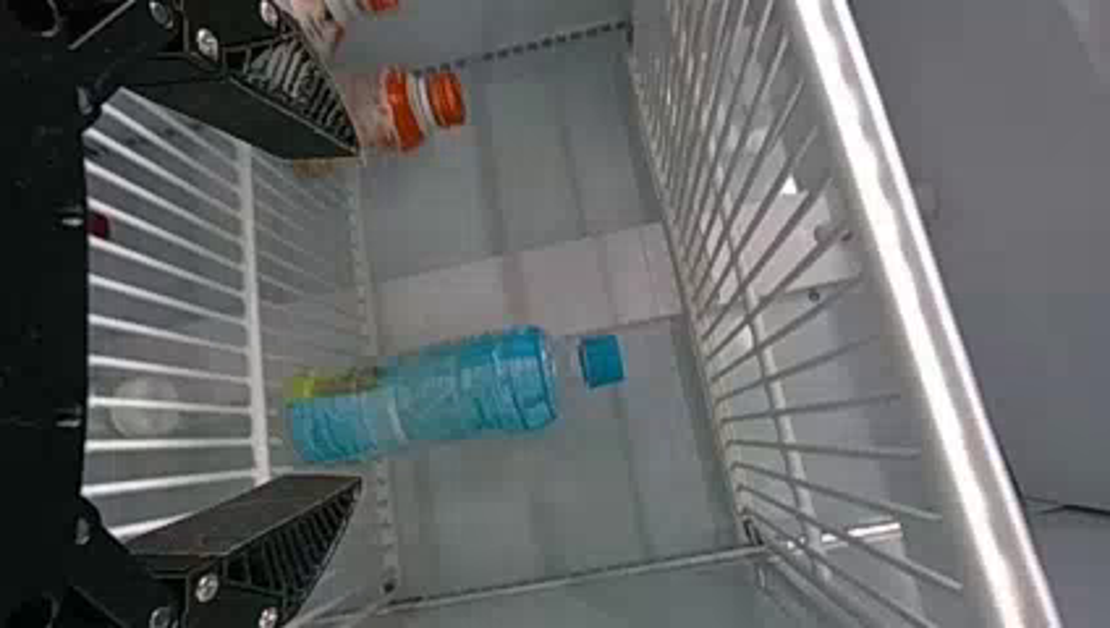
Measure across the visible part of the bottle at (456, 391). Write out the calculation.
Real span ≈ 19.8 cm
Opposite edges: (290, 420), (620, 363)
Span in pixels = √((620 − 290)² + (420 − 363)²) = 335 px
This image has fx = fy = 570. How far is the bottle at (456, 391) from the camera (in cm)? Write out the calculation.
Distance from the camera = focal length × real span ÷ span in pixels = 570 × 19.8 ÷ 335 = 33.7 cm
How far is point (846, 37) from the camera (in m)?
0.157
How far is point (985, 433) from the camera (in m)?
0.133
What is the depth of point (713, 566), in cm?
40.2
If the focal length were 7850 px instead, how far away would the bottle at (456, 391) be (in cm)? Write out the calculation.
Distance from the camera = focal length × real span ÷ span in pixels = 7850 × 19.8 ÷ 335 = 464.0 cm
